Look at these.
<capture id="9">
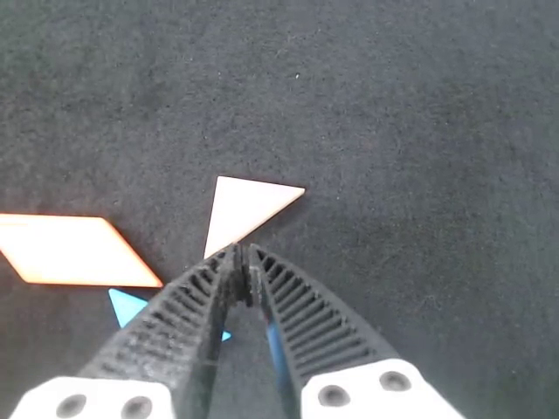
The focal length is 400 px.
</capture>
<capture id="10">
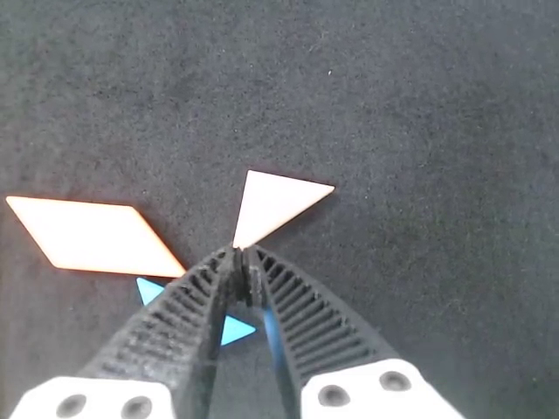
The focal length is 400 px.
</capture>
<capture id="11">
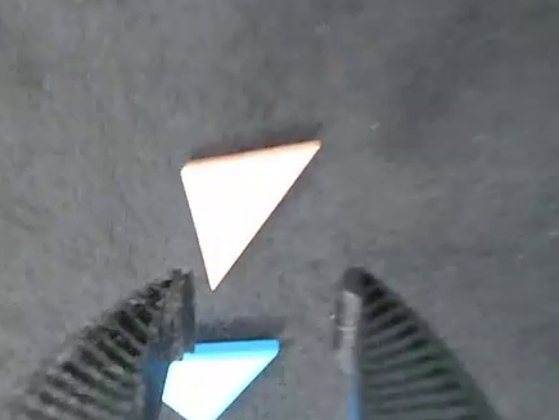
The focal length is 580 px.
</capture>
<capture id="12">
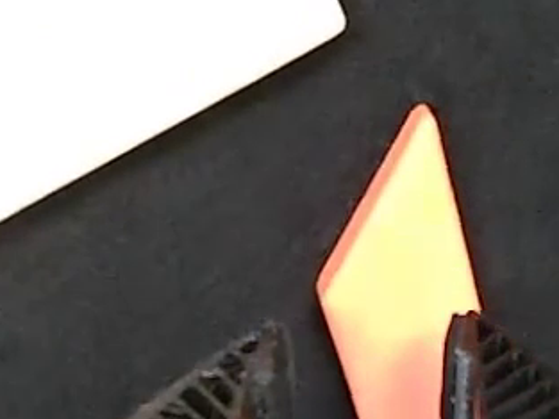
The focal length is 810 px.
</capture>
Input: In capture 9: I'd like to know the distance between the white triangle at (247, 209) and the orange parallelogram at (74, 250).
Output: They're about 66mm apart.
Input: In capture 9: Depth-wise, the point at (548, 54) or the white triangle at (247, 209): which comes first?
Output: It looks like the white triangle at (247, 209) is nearer.
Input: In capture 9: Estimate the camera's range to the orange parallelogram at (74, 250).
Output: Close to 149mm.
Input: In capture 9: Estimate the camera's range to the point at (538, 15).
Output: Estimated at 186mm.
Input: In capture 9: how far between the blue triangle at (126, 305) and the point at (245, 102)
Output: Roughly 95mm in a straight line.
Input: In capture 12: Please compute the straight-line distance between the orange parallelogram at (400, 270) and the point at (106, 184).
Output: They're about 50mm apart.
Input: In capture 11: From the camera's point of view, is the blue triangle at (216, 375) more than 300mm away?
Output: no
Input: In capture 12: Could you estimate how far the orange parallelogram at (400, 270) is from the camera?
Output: 135mm from the camera.
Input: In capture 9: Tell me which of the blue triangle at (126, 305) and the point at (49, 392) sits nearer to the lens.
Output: Should be the point at (49, 392).
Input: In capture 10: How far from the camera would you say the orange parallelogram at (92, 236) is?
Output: The orange parallelogram at (92, 236) sits about 150mm away.
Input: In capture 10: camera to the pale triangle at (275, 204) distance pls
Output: 156mm, roughly.
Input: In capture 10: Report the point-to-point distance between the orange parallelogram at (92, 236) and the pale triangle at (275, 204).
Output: 70mm
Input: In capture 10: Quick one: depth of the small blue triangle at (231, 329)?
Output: Estimated at 147mm.
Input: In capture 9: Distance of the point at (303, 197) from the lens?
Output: 164mm, roughly.
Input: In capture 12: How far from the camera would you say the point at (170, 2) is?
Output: Looks like 125mm.
